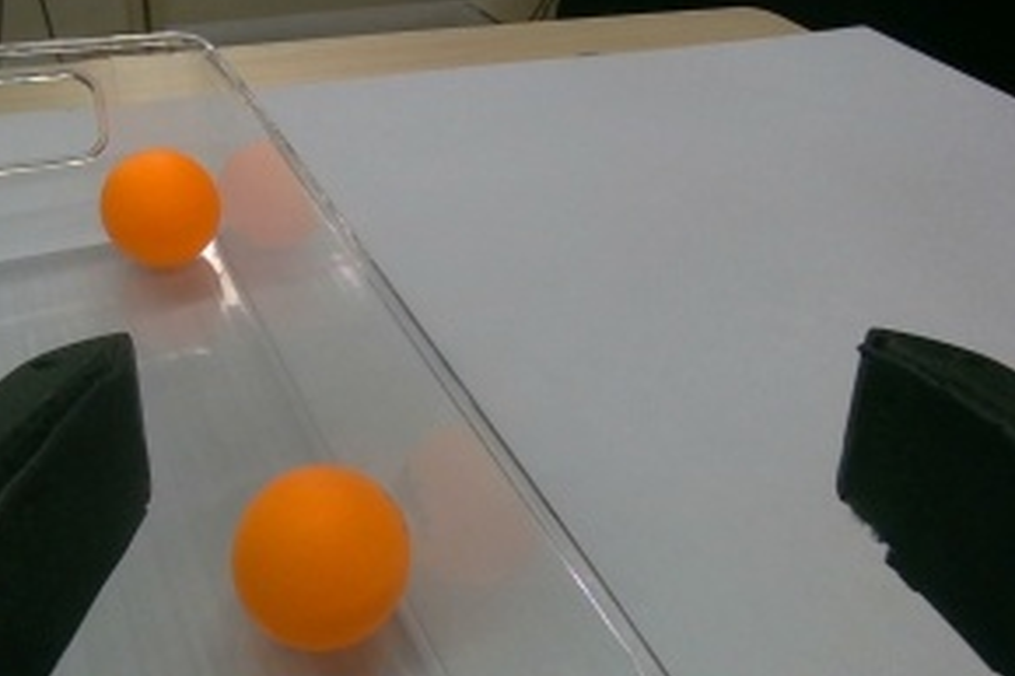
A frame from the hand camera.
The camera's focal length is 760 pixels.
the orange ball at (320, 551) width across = 3.8 cm
